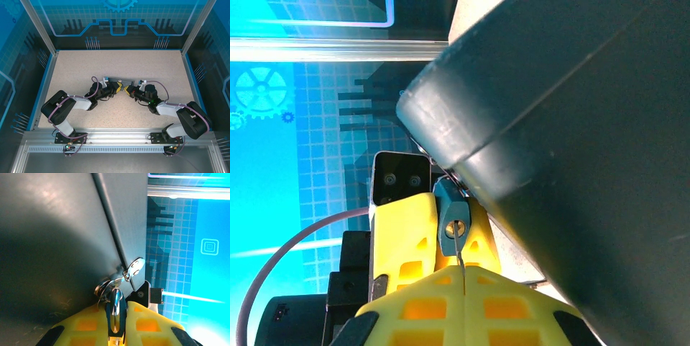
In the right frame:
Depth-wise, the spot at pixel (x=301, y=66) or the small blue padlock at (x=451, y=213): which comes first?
The small blue padlock at (x=451, y=213)
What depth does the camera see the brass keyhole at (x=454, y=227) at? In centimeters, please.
11.1cm
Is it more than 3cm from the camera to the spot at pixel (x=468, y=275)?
Yes
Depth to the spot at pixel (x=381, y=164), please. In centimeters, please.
20.0cm
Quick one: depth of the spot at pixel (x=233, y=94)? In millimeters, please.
691mm
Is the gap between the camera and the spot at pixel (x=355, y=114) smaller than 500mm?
No
